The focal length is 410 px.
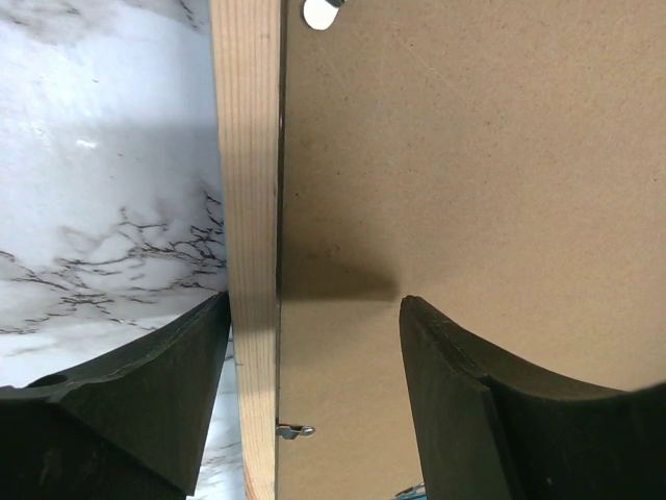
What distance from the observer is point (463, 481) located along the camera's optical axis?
81 mm

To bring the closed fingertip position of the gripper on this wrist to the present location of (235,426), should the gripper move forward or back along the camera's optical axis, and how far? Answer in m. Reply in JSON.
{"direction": "forward", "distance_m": 0.052}

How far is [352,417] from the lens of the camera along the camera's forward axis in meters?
0.204

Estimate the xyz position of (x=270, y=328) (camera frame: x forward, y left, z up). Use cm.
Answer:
(14.5, 2.3, -2.6)

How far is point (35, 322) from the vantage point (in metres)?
0.137

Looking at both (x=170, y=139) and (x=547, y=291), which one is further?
(x=547, y=291)

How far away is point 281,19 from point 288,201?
0.051 metres

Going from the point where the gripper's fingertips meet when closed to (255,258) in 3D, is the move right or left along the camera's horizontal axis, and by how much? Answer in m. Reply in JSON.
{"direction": "left", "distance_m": 0.019}

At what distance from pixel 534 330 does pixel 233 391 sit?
0.481 ft

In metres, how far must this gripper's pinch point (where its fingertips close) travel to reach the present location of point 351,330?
0.027

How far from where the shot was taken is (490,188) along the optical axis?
14.3 centimetres

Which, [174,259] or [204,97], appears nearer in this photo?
[204,97]

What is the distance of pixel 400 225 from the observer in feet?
0.472

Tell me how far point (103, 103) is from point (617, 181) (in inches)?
6.94

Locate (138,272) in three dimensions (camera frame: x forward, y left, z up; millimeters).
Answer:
(135, 66, -6)

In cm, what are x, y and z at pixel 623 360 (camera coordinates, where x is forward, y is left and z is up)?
(23.8, -17.0, -6.2)

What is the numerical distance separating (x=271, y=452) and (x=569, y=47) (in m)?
0.198

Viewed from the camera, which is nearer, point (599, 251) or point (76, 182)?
point (76, 182)

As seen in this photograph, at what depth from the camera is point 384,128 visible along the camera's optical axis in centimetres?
12.2

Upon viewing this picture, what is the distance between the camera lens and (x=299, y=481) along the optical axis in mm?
231

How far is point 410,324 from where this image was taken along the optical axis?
130mm

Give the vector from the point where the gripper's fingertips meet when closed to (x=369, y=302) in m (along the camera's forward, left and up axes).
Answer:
(0.013, -0.020, 0.000)

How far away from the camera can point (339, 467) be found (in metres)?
0.230

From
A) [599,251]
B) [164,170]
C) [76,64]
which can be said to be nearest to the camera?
[76,64]

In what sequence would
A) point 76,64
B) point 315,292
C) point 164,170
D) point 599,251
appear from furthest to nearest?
point 599,251 → point 315,292 → point 164,170 → point 76,64

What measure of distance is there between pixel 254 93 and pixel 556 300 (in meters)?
0.163

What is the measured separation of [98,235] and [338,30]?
92 millimetres
